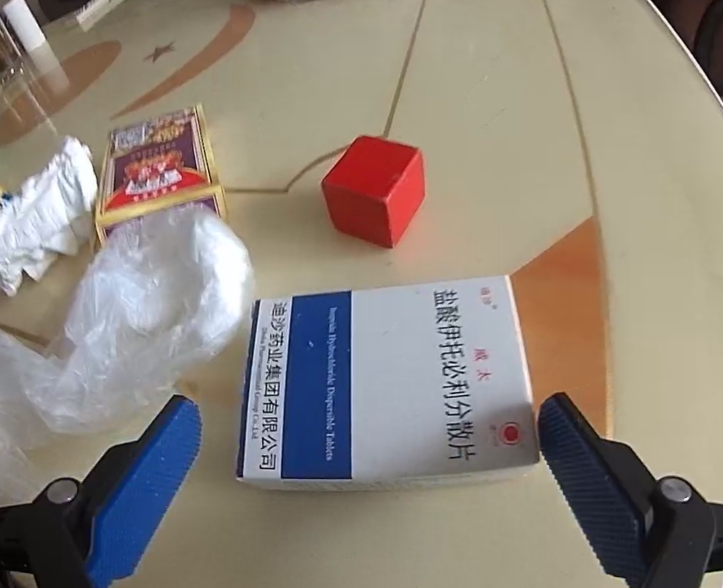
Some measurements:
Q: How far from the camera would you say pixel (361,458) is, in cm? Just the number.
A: 11.3
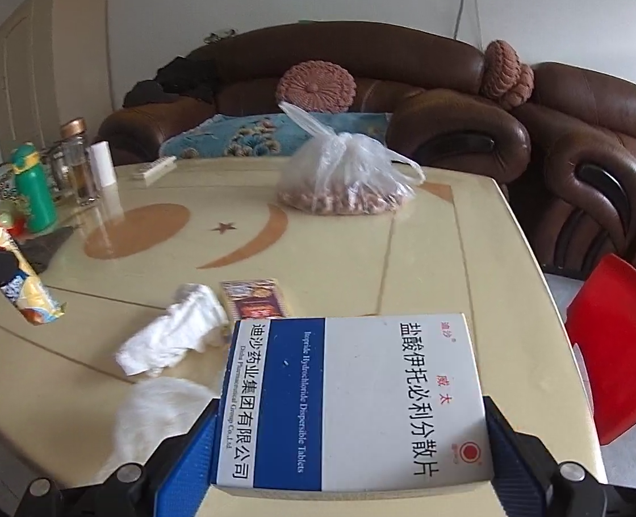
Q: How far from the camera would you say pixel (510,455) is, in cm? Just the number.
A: 7.0
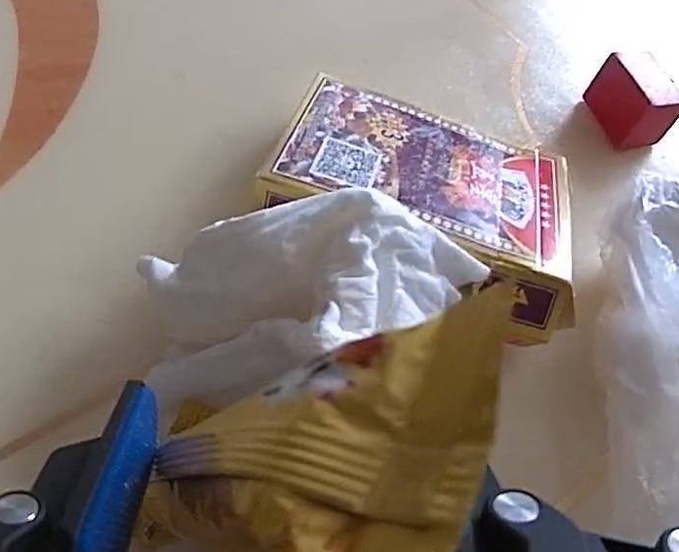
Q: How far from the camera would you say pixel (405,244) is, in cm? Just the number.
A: 12.8
